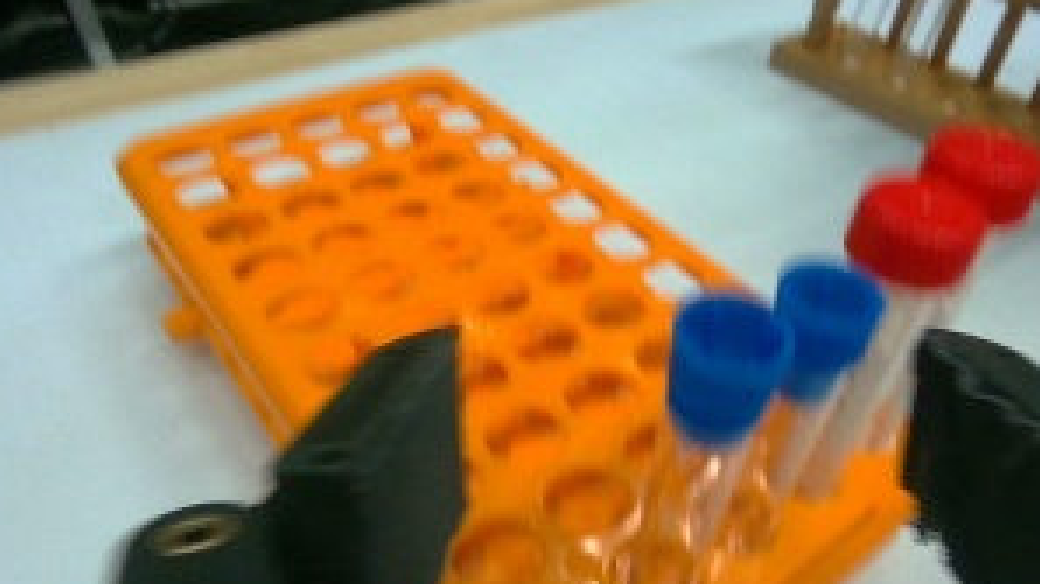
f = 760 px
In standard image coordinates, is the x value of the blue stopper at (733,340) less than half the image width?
No.

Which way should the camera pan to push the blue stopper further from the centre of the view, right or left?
Left.

